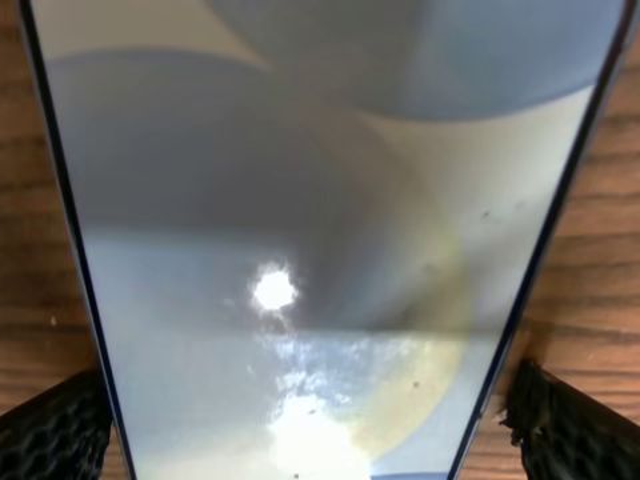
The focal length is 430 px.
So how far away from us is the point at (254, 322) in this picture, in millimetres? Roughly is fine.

Roughly 84 millimetres.

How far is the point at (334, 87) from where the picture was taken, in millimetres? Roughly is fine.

Roughly 64 millimetres.

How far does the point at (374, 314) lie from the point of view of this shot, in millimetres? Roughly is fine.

Roughly 84 millimetres.

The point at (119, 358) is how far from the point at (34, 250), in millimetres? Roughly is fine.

Roughly 28 millimetres.

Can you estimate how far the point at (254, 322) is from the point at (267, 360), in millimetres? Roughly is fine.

Roughly 10 millimetres.

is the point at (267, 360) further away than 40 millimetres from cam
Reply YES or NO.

YES.

